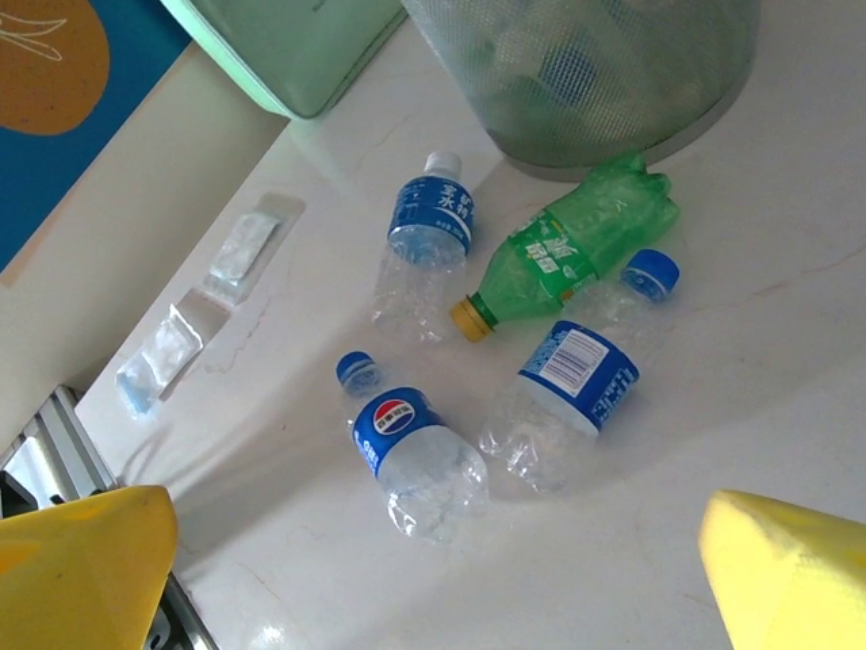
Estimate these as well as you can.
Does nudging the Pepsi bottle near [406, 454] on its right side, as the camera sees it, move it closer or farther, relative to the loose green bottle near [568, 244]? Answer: farther
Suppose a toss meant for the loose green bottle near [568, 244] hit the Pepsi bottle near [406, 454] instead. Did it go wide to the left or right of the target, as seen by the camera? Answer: left
